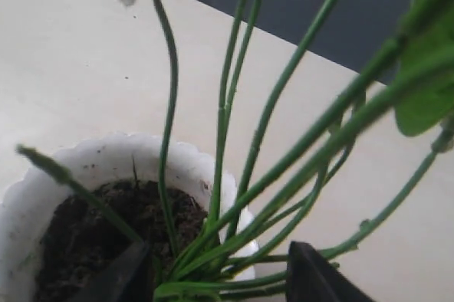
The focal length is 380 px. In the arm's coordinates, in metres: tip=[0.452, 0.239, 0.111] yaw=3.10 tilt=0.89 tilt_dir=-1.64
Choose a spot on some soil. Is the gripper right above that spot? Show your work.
Soil: at (80, 241)
Where the gripper would land: (215, 301)
Error right in the image ~ -0.073 m
Error up in the image ~ 0.036 m
Image right, in the arm's axes = (cos(yaw), sin(yaw)) = (cos(3.10), sin(3.10)) = (-0.999, 0.042)
Image up, in the arm's axes = (-sin(yaw), cos(yaw)) = (-0.042, -0.999)
Move = error right * image right + error up * image up = -0.073 * (-0.999, 0.042) + 0.036 * (-0.042, -0.999) = (0.071, -0.039) m
Target = tip + move = (0.452, 0.239) + (0.071, -0.039) = (0.523, 0.200) m
Distance to move = sqrt(0.071**2 + (-0.039)**2) = 0.081 m
Lined up (within 0.02 m)? 0.081 >= 0.02, so no
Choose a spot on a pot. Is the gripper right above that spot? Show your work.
Pot: at (11, 252)
Where the gripper would land: (215, 301)
Error right in the image ~ -0.097 m
Error up in the image ~ 0.023 m
Image right, in the arm's axes = (cos(yaw), sin(yaw)) = (cos(3.10), sin(3.10)) = (-0.999, 0.042)
Image up, in the arm's axes = (-sin(yaw), cos(yaw)) = (-0.042, -0.999)
Move = error right * image right + error up * image up = -0.097 * (-0.999, 0.042) + 0.023 * (-0.042, -0.999) = (0.096, -0.027) m
Target = tip + move = (0.452, 0.239) + (0.096, -0.027) = (0.548, 0.212) m
Distance to move = sqrt(0.096**2 + (-0.027)**2) = 0.100 m
Lined up (within 0.02 m)? 0.100 >= 0.02, so no
